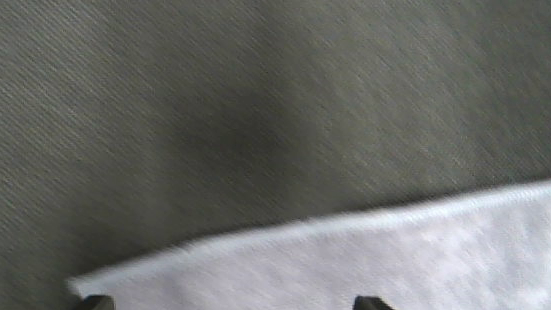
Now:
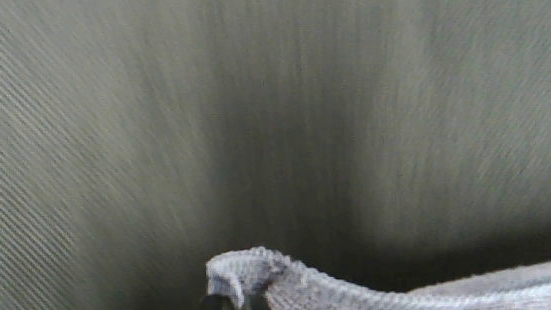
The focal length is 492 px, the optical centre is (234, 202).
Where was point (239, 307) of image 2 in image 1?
on the gripper
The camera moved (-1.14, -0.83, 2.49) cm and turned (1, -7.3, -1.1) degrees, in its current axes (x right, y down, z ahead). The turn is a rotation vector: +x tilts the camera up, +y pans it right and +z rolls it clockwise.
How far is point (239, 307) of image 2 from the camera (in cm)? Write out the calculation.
In image 1: it moves with the camera, so can't triangulate
Depth by eye ~ 10.8 cm
